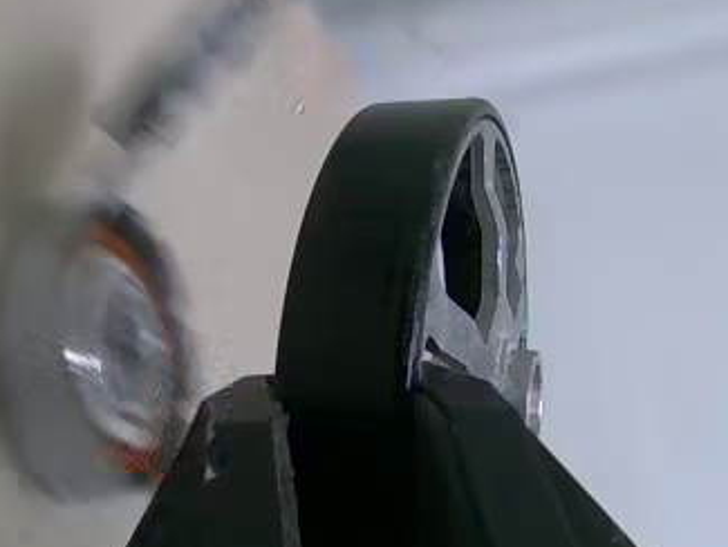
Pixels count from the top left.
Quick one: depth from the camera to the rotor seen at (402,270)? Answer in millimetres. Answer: 94 mm
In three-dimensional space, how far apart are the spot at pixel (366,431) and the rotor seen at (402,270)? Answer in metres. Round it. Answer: 0.02 m
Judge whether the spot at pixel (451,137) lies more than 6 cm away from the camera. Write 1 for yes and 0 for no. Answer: 1
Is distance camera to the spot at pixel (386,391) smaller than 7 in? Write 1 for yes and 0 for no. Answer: 1
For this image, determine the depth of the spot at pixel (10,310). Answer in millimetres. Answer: 214 mm
